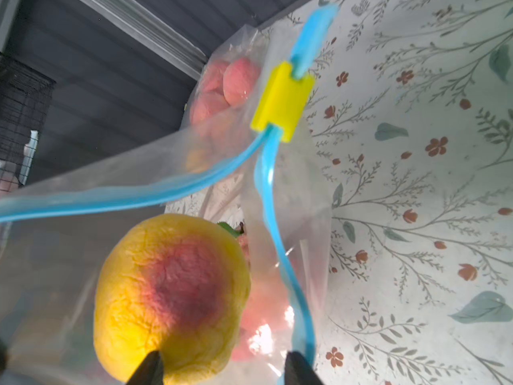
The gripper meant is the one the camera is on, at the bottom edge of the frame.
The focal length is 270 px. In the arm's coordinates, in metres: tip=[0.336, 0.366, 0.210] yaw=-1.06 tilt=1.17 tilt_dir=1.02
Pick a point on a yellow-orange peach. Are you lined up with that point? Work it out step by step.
Yellow-orange peach: pixel (175, 297)
Spot straight below the gripper: (419, 364)
Error right in the image ≈ -0.007 m
Error up in the image ≈ 0.021 m
Image right, in the arm's axes = (cos(yaw), sin(yaw)) = (cos(-1.06), sin(-1.06)) = (0.489, -0.872)
Image up, in the arm's axes = (-sin(yaw), cos(yaw)) = (0.872, 0.489)
Move = error right · image right + error up · image up = -0.007 · (0.489, -0.872) + 0.021 · (0.872, 0.489) = (0.015, 0.016) m
New position = tip + move = (0.336, 0.366) + (0.015, 0.016) = (0.351, 0.382) m
Length of the move = √(0.015² + 0.016²) = 0.022 m
Lined up (within 0.02 m)? 0.022 ≥ 0.02, so no
